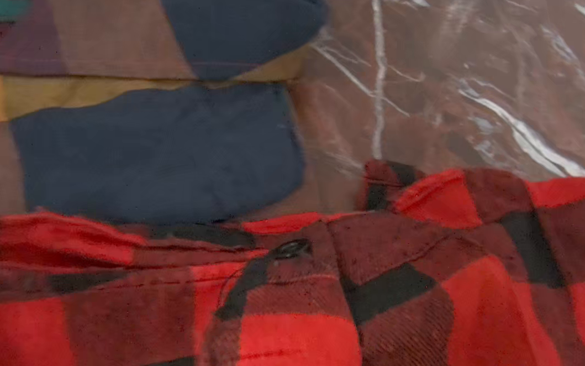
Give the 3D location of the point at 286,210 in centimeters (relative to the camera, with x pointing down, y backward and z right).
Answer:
(1.2, -16.2, -0.2)

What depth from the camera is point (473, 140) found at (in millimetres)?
219

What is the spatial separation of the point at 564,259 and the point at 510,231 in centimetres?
3.5

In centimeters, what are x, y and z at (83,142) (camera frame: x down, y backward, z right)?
(-1.4, -16.2, -8.4)

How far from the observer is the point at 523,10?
29.0 cm

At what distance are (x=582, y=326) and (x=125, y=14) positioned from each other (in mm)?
252

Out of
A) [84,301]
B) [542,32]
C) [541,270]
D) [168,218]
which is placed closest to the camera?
[84,301]

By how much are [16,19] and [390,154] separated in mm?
187

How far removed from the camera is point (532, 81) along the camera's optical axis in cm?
25.0

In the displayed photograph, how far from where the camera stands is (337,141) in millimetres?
210

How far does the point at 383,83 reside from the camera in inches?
9.31

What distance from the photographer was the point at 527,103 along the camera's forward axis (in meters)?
0.239

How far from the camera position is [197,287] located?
0.134m

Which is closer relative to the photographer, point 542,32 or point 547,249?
point 547,249

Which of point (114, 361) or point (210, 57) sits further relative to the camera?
point (210, 57)

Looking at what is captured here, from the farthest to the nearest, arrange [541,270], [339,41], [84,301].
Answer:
[339,41] > [541,270] > [84,301]

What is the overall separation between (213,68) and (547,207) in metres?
0.178

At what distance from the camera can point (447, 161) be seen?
21.0 cm

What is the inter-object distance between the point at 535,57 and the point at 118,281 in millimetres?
290

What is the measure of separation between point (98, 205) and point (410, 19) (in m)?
0.230

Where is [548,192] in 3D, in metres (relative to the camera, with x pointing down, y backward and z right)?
(0.005, -0.185, 0.133)

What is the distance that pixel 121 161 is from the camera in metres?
0.155

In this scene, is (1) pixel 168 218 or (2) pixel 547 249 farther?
(2) pixel 547 249
